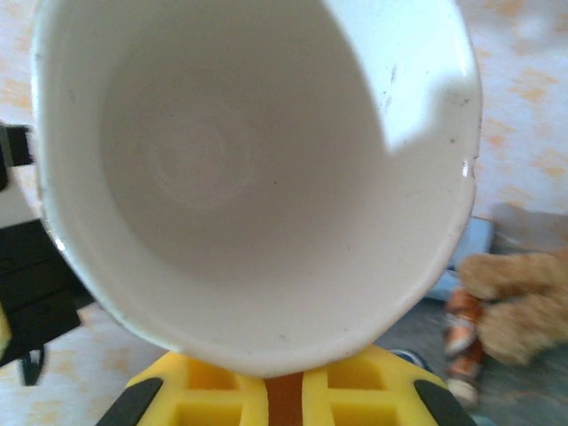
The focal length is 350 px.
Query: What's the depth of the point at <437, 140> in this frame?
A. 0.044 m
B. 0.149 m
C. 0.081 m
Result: C.
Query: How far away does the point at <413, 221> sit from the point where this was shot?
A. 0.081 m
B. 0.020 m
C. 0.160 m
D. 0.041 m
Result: A.
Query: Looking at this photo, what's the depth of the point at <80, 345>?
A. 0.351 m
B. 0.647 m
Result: B.
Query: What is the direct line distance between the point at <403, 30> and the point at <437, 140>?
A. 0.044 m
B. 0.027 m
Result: B.
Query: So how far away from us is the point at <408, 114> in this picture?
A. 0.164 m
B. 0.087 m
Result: B.
